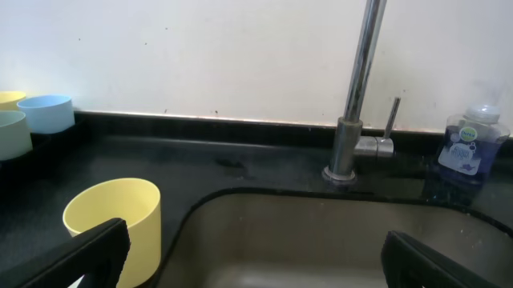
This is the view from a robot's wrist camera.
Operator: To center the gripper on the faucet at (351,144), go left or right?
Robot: Right, as far as I can tell.
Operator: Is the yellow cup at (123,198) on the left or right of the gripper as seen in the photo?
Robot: Left, I think.
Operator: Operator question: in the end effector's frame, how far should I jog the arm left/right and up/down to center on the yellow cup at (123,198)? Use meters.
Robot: It's 0.138 meters to the left and 0.098 meters down in the gripper's frame.
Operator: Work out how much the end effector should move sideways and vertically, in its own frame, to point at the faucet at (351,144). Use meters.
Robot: The sideways and vertical offset from the gripper's axis to the faucet at (351,144) is 0.140 meters to the right and 0.108 meters down.
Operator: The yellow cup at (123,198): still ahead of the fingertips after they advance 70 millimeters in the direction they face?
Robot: yes
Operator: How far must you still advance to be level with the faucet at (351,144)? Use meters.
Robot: 0.283 meters.
